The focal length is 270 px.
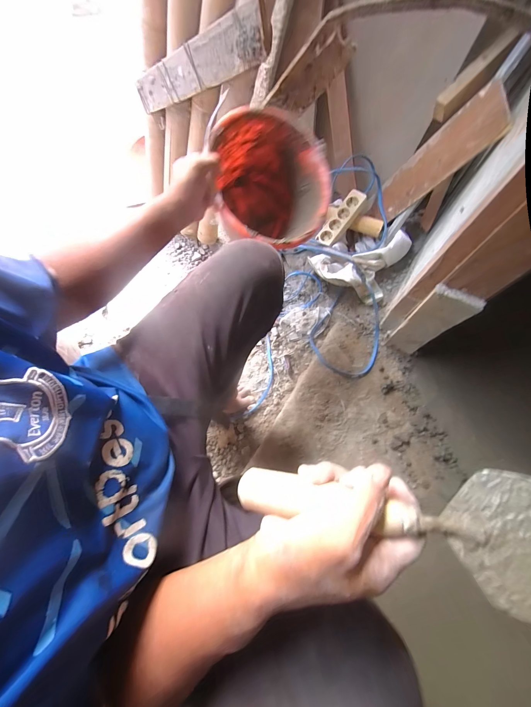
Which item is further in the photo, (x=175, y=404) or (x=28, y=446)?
(x=175, y=404)

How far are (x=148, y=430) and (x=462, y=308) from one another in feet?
2.035

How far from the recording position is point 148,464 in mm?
305

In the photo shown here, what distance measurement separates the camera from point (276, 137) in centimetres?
51.7

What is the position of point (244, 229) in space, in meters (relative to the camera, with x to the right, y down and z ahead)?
(-0.037, -0.220, 0.478)

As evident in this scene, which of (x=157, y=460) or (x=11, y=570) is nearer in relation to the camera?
(x=11, y=570)

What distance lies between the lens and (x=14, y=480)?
0.580 ft

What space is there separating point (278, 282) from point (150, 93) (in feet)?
2.168

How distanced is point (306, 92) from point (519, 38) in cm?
44.2

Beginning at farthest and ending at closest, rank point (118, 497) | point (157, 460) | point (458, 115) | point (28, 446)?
point (458, 115)
point (157, 460)
point (118, 497)
point (28, 446)

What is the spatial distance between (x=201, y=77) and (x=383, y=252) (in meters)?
0.618

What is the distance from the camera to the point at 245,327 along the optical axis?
454mm

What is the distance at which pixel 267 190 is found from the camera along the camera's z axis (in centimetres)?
65.6

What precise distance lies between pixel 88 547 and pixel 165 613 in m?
0.097

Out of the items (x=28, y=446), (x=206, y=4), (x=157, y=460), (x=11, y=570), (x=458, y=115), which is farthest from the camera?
(x=458, y=115)

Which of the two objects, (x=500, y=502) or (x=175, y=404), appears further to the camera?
(x=175, y=404)

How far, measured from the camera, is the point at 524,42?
556 mm

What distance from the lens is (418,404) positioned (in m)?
0.760

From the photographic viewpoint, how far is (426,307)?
2.011ft

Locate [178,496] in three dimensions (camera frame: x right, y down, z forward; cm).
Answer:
(-11.2, 18.5, 34.8)

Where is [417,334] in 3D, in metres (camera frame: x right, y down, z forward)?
(0.393, -0.049, 0.697)

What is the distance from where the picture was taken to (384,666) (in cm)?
21.8

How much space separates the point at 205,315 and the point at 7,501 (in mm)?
292
